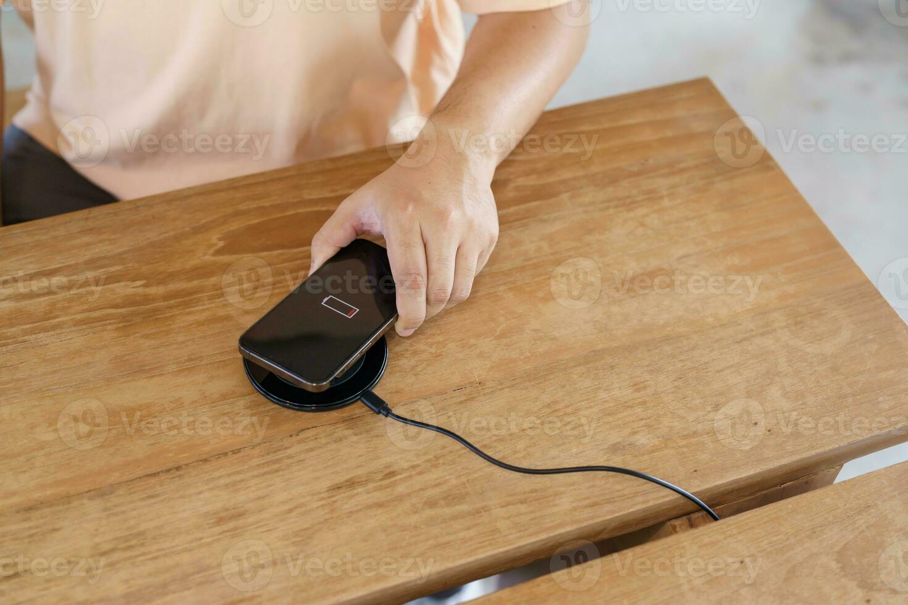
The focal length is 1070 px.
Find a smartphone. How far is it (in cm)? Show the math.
Pixel: (327, 319)
Edges: (267, 368), (388, 263)
Apparent size = sqrt((388 - 267)**2 + (368 - 263)**2) = 160 px
Physical size ~ 11.5 cm
Distance = focal length * physical size / apparent size = 1070 * 11.5 / 160 = 76.9 cm
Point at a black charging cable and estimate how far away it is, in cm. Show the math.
Pixel: (386, 413)
Edges: (362, 402), (716, 516)
Apparent size = sqrt((716 - 362)**2 + (516 - 402)**2) = 372 px
Physical size ~ 25.7 cm
Distance = focal length * physical size / apparent size = 1070 * 25.7 / 372 = 73.9 cm
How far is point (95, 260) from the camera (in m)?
0.826
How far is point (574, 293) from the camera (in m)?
0.818
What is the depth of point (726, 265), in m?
0.843
